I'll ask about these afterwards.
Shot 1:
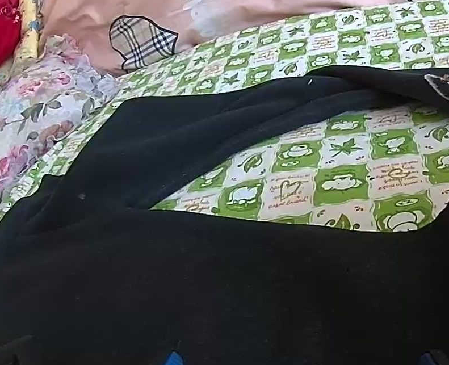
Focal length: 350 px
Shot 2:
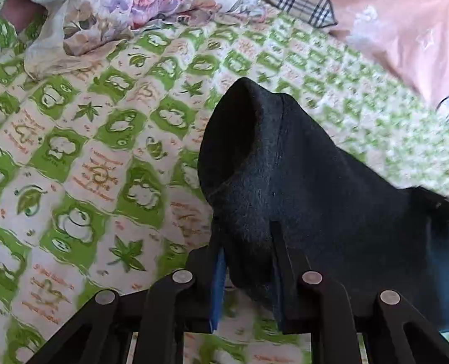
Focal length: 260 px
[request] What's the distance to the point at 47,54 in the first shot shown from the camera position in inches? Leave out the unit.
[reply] 27.6
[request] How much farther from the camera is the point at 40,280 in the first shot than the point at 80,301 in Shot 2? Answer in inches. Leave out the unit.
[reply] 6.2
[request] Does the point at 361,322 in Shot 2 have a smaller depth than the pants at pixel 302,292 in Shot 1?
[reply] Yes.
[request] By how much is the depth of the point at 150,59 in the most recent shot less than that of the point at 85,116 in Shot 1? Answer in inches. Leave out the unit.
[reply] 14.9
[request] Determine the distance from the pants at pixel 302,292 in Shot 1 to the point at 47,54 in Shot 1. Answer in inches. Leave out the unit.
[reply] 31.2
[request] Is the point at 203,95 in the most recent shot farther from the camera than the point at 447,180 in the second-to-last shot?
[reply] Yes.
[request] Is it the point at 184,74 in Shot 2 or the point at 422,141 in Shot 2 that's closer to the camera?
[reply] point at 184,74 in Shot 2
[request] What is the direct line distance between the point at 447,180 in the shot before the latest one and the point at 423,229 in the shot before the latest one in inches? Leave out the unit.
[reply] 2.2
